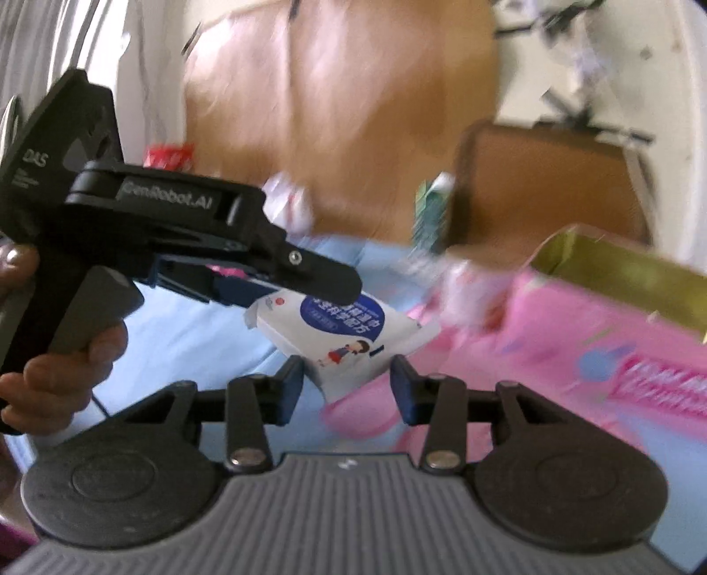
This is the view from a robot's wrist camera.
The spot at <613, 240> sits 13.5 in from the camera.
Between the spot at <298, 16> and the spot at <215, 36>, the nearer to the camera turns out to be the spot at <298, 16>.
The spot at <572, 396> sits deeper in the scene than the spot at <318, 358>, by 1.7 in.
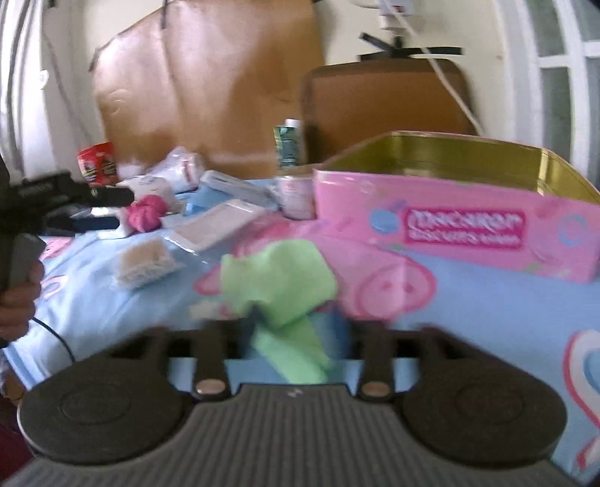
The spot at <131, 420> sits 1.6 in from the camera.
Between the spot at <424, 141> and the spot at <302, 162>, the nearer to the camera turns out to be the spot at <424, 141>.
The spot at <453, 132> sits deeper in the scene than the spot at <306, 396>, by 16.1 in.
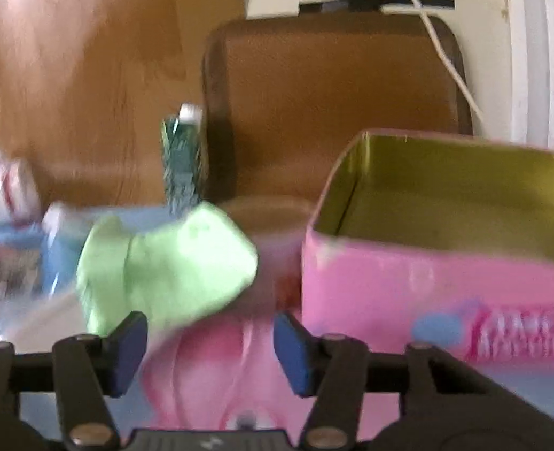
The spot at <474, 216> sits 15.6 in from the camera.
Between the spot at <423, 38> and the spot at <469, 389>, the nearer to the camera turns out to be the spot at <469, 389>.
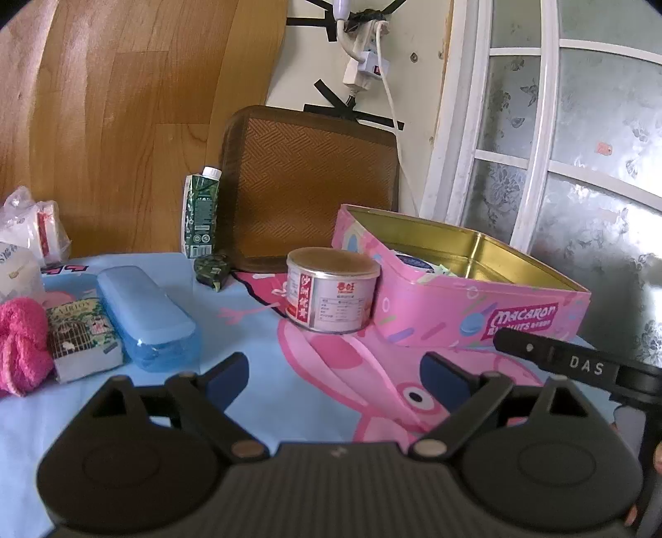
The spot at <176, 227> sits 17.0 in from the camera.
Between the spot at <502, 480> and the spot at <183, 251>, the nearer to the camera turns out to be the spot at <502, 480>.
